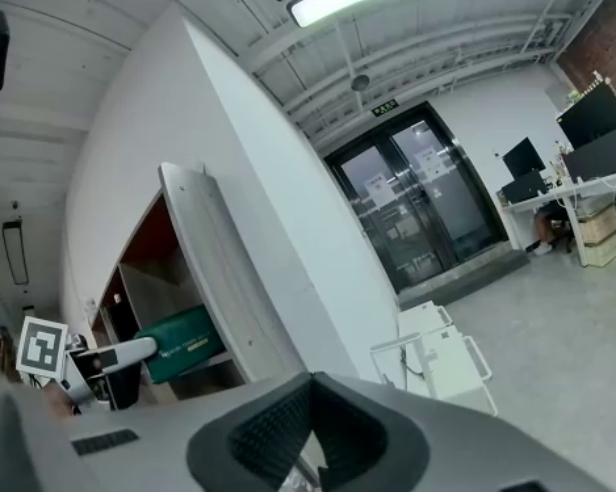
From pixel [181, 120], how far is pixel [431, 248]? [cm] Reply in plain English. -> My estimate is 302.4 cm.
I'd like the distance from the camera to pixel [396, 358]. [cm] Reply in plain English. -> It's about 66.6 cm away.
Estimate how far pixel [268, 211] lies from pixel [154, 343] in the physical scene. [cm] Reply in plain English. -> The distance is about 27.2 cm.
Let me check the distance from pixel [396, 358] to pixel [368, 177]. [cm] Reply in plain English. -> Estimated: 276.6 cm.
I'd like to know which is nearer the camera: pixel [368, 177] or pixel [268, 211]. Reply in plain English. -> Pixel [268, 211], by the look of it.
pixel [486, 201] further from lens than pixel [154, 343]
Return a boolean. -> True
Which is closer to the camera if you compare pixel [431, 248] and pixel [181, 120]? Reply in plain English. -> Should be pixel [181, 120].
